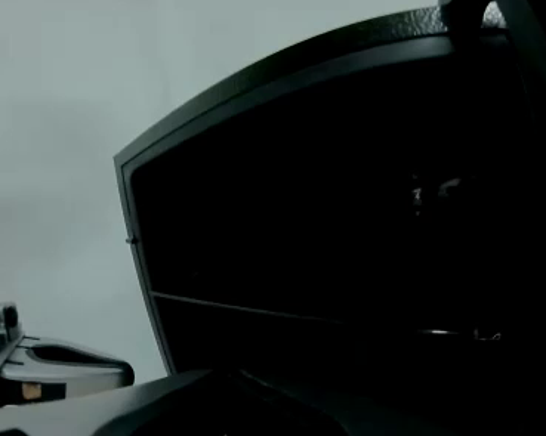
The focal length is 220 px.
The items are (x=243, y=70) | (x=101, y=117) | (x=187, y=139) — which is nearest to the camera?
(x=243, y=70)

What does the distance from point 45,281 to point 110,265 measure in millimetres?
176

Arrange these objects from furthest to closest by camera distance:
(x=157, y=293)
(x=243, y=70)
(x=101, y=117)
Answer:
(x=101, y=117) > (x=157, y=293) > (x=243, y=70)

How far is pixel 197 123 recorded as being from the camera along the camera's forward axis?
173 mm

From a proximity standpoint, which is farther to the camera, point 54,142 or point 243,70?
point 54,142

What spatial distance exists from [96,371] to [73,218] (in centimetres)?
49.9

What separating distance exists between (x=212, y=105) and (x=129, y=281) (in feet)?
1.89

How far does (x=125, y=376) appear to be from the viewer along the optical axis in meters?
0.13

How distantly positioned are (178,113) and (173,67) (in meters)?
0.58

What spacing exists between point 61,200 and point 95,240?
0.446ft

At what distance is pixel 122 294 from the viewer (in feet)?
1.65

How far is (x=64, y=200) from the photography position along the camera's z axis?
41.5cm

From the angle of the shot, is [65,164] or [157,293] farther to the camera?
[65,164]

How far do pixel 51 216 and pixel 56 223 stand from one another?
0.02m

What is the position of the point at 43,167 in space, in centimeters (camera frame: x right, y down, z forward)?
(-53.6, -15.5, 37.6)

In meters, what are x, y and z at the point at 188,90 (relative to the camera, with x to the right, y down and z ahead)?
(-0.232, -0.387, 0.609)

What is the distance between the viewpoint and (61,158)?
1.368 ft

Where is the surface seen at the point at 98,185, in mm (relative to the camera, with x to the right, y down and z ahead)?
(-459, -109, 497)

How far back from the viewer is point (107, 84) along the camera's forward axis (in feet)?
1.76

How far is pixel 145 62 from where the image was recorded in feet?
2.07

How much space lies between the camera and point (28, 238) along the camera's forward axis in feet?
1.08

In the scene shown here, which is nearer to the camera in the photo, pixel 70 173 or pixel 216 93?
pixel 216 93

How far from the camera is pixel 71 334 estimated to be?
0.36 meters
